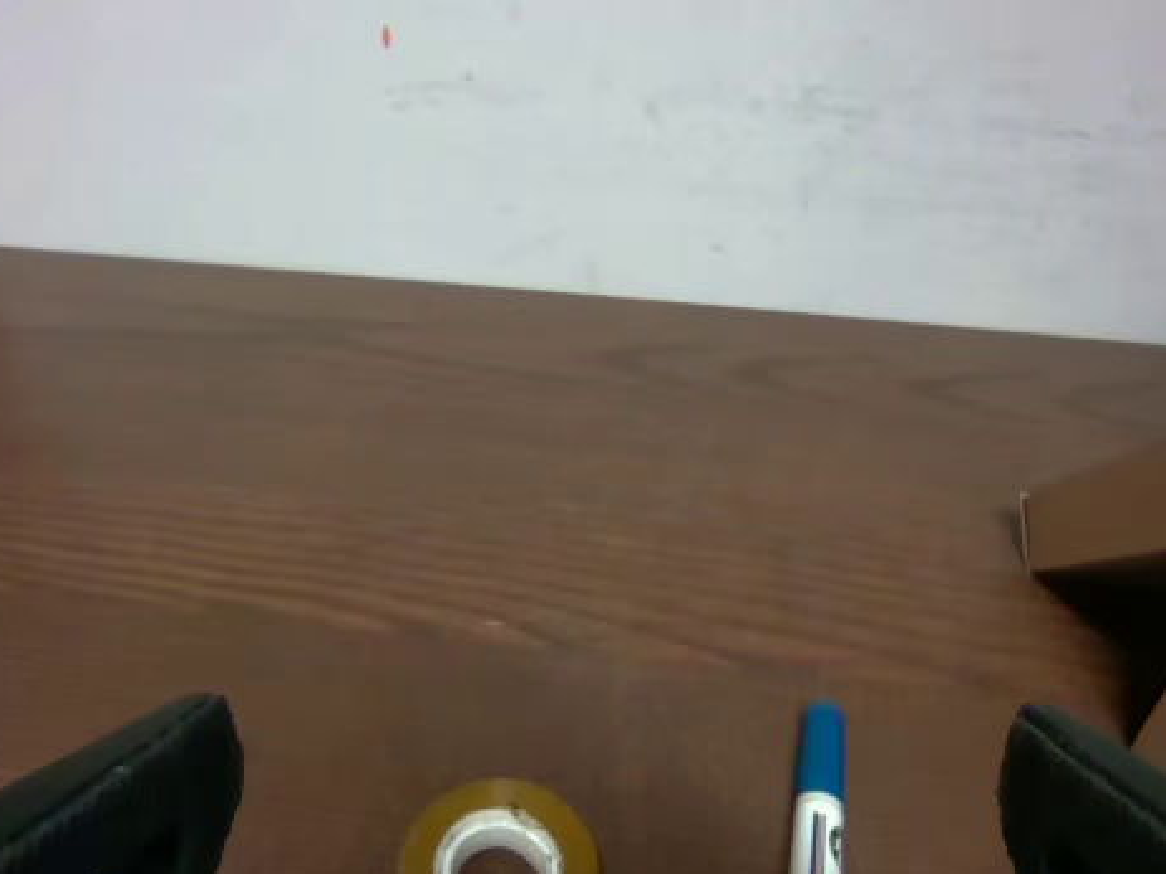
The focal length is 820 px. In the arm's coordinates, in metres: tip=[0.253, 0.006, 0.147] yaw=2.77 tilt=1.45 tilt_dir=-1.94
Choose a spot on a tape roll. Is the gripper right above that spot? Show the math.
Tape roll: at (502, 814)
Going straight down, the gripper lands: below the picture
Offset right in the picture ≈ -0.025 m
Offset up in the picture ≈ 0.081 m
Picture right, in the arm's axes = (cos(yaw), sin(yaw)) = (cos(2.77), sin(2.77)) = (-0.932, 0.363)
Picture up, in the arm's axes = (-sin(yaw), cos(yaw)) = (-0.363, -0.932)
Move = offset right · picture right + offset up · picture up = -0.025 · (-0.932, 0.363) + 0.081 · (-0.363, -0.932) = (-0.006, -0.085) m
New position = tip + move = (0.253, 0.006) + (-0.006, -0.085) = (0.247, -0.079) m
Distance to move = √((-0.006)² + (-0.085)²) = 0.085 m
Lined up (within 0.02 m)? 0.085 ≥ 0.02, so no
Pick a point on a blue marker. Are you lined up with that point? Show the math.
Blue marker: at (822, 746)
Going straight down, the gripper lands: below the picture
Offset right in the picture ≈ 0.077 m
Offset up in the picture ≈ 0.113 m
Picture right, in the arm's axes = (cos(yaw), sin(yaw)) = (cos(2.77), sin(2.77)) = (-0.932, 0.363)
Picture up, in the arm's axes = (-sin(yaw), cos(yaw)) = (-0.363, -0.932)
Move = offset right · picture right + offset up · picture up = 0.077 · (-0.932, 0.363) + 0.113 · (-0.363, -0.932) = (-0.113, -0.077) m
New position = tip + move = (0.253, 0.006) + (-0.113, -0.077) = (0.140, -0.071) m
Distance to move = √((-0.113)² + (-0.077)²) = 0.137 m
Lined up (within 0.02 m)? 0.137 ≥ 0.02, so no
